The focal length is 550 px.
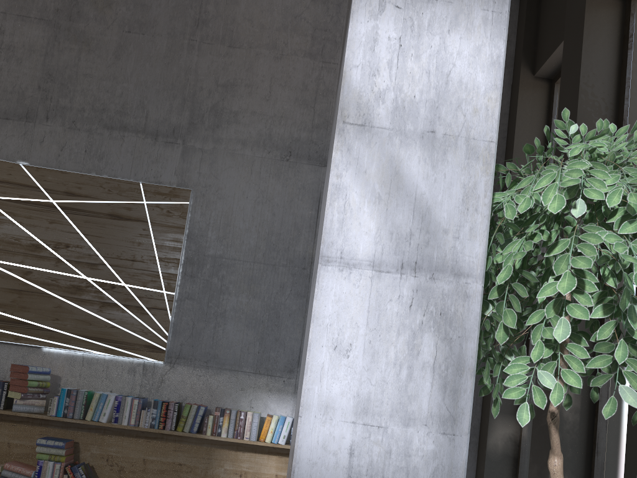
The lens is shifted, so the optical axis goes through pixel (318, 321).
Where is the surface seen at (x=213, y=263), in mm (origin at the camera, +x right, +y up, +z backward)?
(-907, 499, -4720)

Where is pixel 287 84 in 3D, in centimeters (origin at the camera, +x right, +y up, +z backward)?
(-28, 213, -493)

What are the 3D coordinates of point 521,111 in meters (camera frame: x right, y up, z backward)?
(1.80, 1.86, -4.84)

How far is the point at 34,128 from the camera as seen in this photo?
187 inches

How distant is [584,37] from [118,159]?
3762 mm

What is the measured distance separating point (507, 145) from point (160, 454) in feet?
13.4

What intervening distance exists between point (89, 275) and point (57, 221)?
54 cm

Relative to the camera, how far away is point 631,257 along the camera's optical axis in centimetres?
116

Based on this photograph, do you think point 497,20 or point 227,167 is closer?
point 497,20

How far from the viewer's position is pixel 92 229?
4660mm

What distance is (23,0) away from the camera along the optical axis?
486 cm

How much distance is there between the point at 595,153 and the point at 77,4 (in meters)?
5.01

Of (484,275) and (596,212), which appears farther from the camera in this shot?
(596,212)

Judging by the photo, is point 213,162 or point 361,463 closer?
point 361,463

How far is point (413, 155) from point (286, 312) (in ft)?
11.2

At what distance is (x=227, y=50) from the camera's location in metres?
4.93

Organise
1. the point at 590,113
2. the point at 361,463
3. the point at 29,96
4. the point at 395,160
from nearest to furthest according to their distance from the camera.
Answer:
the point at 361,463
the point at 395,160
the point at 590,113
the point at 29,96

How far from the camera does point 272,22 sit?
16.3 ft

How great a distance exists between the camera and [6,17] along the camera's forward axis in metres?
4.84

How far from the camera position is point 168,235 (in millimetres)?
4692

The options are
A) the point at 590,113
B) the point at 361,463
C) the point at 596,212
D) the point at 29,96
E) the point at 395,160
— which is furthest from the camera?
the point at 29,96

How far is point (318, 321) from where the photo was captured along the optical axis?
1.29 metres

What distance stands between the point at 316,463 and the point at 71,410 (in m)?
3.56
